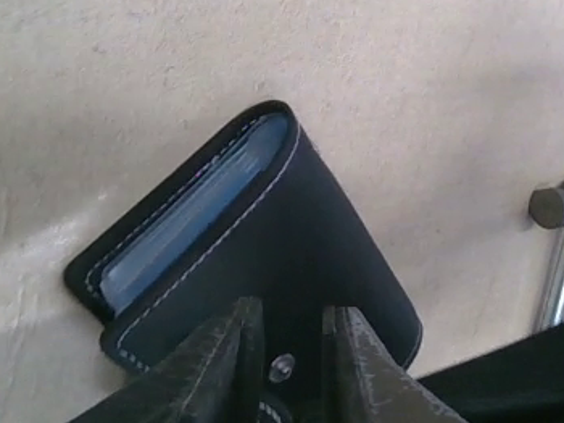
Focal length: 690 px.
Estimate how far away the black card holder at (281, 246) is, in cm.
19.8
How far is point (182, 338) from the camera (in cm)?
18.0
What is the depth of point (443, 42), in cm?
23.2
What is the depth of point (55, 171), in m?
0.16
